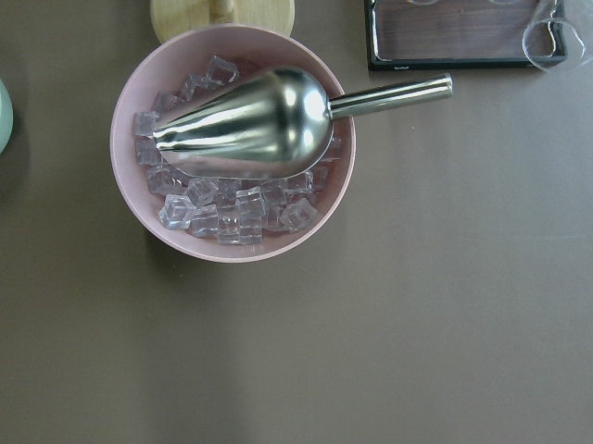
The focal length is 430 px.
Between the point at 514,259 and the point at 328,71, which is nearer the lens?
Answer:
point at 328,71
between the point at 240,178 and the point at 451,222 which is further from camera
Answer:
point at 451,222
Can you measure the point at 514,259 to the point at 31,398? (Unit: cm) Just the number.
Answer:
50.6
